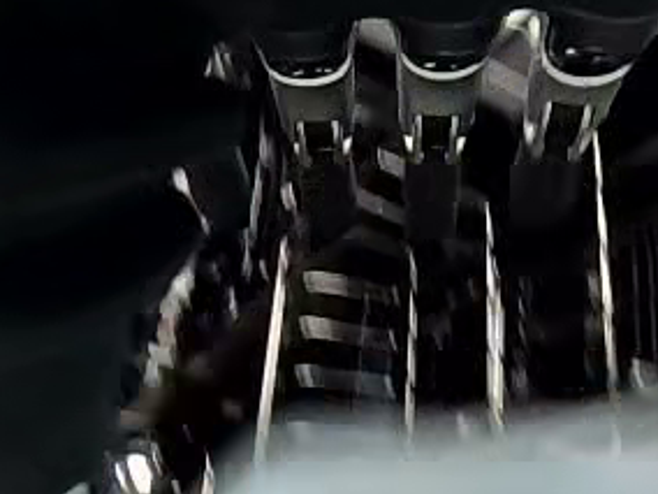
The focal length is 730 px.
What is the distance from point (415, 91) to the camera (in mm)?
152

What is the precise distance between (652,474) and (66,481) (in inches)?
2.61

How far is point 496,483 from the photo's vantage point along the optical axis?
3.52 inches

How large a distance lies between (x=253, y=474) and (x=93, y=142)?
0.170 feet

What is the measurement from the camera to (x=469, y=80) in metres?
0.15

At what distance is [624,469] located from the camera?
0.09 m

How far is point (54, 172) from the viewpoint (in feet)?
0.18

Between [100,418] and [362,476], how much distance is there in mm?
38

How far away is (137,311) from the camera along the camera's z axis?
65mm

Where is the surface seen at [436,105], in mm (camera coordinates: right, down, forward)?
(23, -29, 154)

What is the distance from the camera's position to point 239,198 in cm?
18.5

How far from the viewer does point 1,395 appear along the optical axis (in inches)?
2.40

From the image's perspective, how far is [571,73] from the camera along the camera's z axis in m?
0.14

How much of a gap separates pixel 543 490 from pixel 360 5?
6.1 cm

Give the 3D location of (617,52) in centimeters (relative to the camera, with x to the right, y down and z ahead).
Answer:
(4.7, -3.1, 11.9)

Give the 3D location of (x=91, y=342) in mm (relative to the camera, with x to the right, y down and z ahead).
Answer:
(-20, 8, 63)
